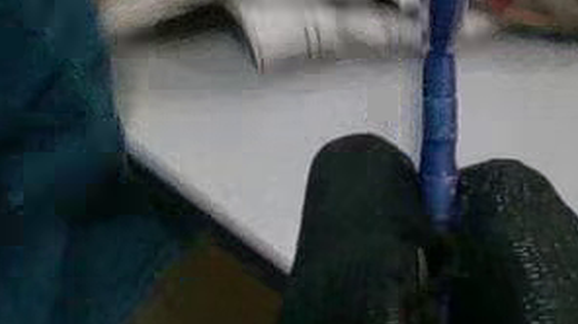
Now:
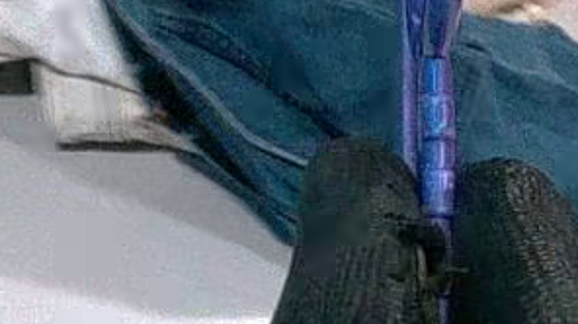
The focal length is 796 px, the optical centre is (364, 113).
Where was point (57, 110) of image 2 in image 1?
[256, 38]
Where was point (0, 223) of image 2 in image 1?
[275, 148]
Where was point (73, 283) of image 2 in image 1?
hidden
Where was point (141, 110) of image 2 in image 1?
[330, 19]
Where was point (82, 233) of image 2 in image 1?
hidden
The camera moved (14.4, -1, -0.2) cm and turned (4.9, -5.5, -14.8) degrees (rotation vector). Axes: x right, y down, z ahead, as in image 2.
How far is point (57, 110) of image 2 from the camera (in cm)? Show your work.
Same point in image 1: (256, 38)
Lens distortion: small
With the camera's turn undone = (256, 38) rotated by (-4.9, 5.5, 14.8) degrees = (346, 91)
Disparity in x = 346 - 57 = 289 px
Pixels from centre = 346 - 364 = -18 px
Depth = (focal length * move right - pixels from centre * move ahead) / disparity = (796 * 14.4 - (-18) * (-0.2)) / 289 = (11462.4 - 3.6) / 289 = 11458.8 / 289 = 39.6 cm
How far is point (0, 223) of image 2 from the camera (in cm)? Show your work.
Same point in image 1: (275, 148)
Lens distortion: small
With the camera's turn undone = (275, 148) rotated by (-4.9, 5.5, 14.8) degrees = (336, 201)
Disparity in x = 336 - 0 = 336 px
Pixels from centre = 336 - 364 = -28 px
Depth = (focal length * move right - pixels from centre * move ahead) / disparity = (796 * 14.4 - (-28) * (-0.2)) / 336 = (11462.4 - 5.6) / 336 = 11456.8 / 336 = 34.1 cm
